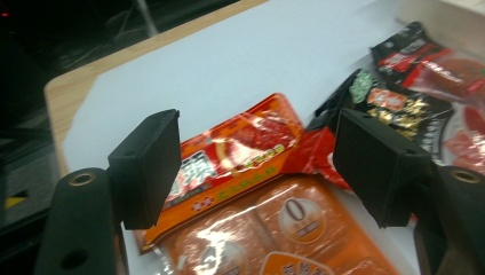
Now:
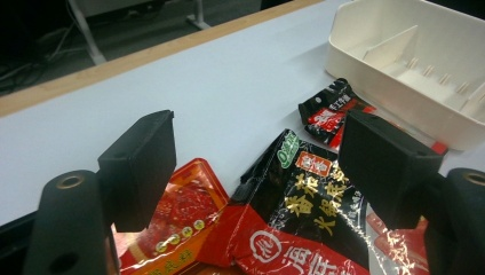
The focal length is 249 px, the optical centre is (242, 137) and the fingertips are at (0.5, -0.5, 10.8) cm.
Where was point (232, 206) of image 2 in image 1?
[309, 133]
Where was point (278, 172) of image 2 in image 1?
[351, 106]
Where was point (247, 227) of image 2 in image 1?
[325, 146]
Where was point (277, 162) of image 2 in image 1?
[349, 97]
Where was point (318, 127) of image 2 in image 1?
[390, 69]
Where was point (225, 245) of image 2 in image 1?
[306, 160]
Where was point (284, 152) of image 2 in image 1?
[356, 88]
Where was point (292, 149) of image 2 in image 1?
[365, 86]
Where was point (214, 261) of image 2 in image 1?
[298, 171]
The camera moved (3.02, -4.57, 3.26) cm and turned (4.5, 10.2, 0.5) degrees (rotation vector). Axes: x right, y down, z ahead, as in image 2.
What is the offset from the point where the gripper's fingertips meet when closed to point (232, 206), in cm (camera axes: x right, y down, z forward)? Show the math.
In image 1: (309, 133)
Lens distortion: small
With the camera's turn undone = (309, 133) rotated by (-4.5, -10.2, -0.5) degrees = (263, 152)
Parallax in y = 152 - 206 = -54 px
Pixels from centre = 152 - 137 = 15 px
Depth = (focal length * move down - pixels from centre * move ahead) / parallax = (249 * (-4.57) - 15 * 3.26) / (-54) = (-1137.93 - 48.9) / (-54) = -1186.83 / (-54) = 22.0 cm
Right of the camera = (x - centre x) * depth / focal length = (232 - 242) * 22.0 / 249 = -0.9 cm
Down from the camera = (y - centre y) * depth / focal length = (206 - 137) * 22.0 / 249 = 6.1 cm
Offset = (right, down, depth) - fingertips = (-0.9, 6.1, 22.0) - (0.5, -0.5, 10.8) = (-1.4, 6.6, 11.2) cm
Between the fingers? no
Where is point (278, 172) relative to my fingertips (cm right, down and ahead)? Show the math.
In image 1: (351, 106)
Lens distortion: small
With the camera's turn undone = (351, 106) rotated by (-4.5, -10.2, -0.5) degrees = (301, 126)
Parallax in y = 126 - 172 = -46 px
Pixels from centre = 126 - 137 = -11 px
Depth = (focal length * move down - pixels from centre * move ahead) / parallax = (249 * (-4.57) - (-11) * 3.26) / (-46) = (-1137.93 - (-35.86)) / (-46) = -1102.07 / (-46) = 24.0 cm
Right of the camera = (x - centre x) * depth / focal length = (278 - 242) * 24.0 / 249 = 3.5 cm
Down from the camera = (y - centre y) * depth / focal length = (172 - 137) * 24.0 / 249 = 3.4 cm
Offset = (right, down, depth) - fingertips = (3.5, 3.4, 24.0) - (0.5, -0.5, 10.8) = (3.0, 3.9, 13.2) cm
Between the fingers? no
